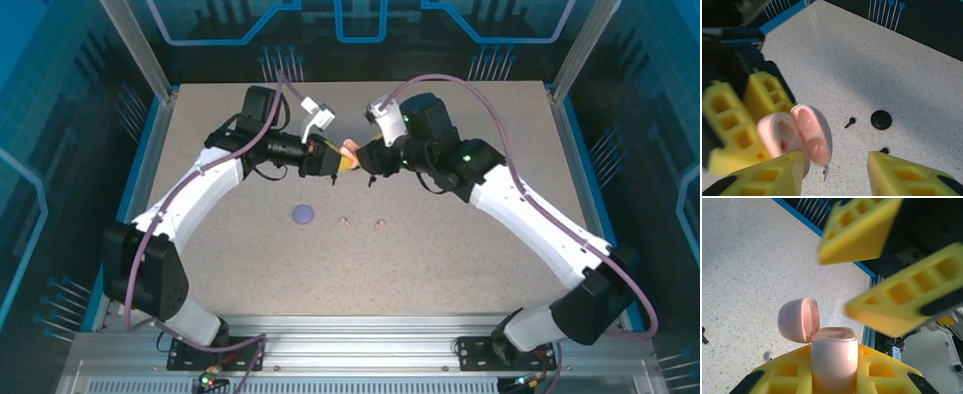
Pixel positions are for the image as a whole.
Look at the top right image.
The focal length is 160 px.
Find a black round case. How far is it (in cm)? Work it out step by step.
Pixel: (881, 119)
Opposite edges: (870, 119), (891, 119)
Apparent size = 891 - 870 = 21 px
Real size ≈ 4.9 cm
Depth = focal length · real size / apparent size = 160 · 4.9 / 21 = 37.3 cm
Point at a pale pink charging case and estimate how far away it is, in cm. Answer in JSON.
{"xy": [779, 137], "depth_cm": 9.7}
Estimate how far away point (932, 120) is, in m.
0.379
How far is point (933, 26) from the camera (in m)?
0.449
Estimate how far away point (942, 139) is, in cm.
35.6
